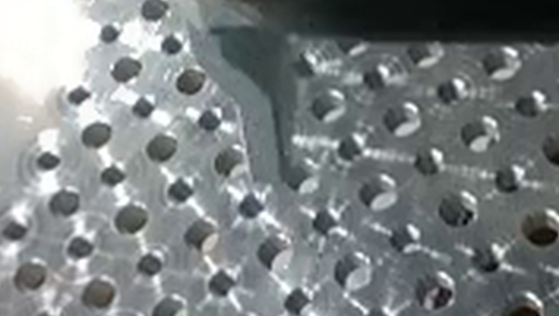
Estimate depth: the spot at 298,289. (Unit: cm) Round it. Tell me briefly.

Its depth is about 23 cm.

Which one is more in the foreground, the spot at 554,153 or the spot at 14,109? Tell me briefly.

The nearer one is the spot at 554,153.

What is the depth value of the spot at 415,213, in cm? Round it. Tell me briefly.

Somewhere near 23 cm.

